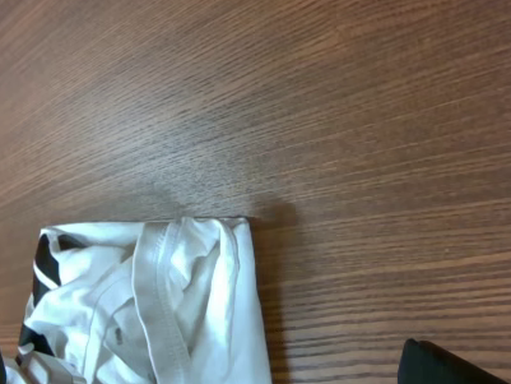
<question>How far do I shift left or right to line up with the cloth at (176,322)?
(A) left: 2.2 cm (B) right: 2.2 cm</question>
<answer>A</answer>
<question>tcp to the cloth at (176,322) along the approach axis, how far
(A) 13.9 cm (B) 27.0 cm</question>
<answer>A</answer>
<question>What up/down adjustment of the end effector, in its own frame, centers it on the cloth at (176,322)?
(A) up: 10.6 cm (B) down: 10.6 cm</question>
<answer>B</answer>
